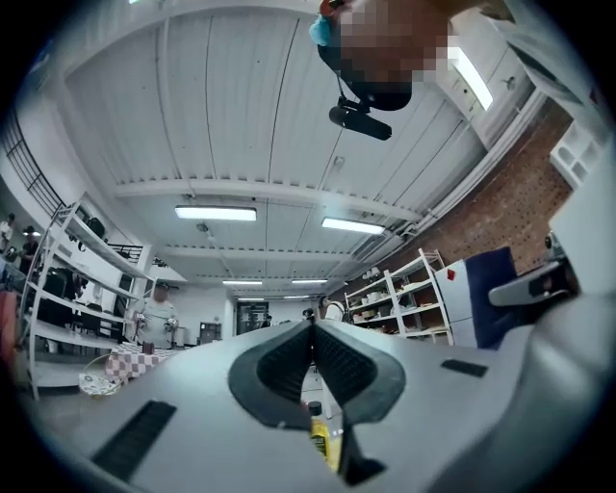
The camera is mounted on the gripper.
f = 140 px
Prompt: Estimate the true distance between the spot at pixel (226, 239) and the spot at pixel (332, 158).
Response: About 2.66 meters.

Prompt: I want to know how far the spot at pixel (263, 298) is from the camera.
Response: About 5.12 meters.

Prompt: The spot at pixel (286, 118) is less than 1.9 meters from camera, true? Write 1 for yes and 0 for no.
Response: 1

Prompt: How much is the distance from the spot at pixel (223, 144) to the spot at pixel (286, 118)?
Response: About 0.77 meters.

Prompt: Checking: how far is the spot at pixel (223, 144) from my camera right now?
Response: About 1.31 meters.

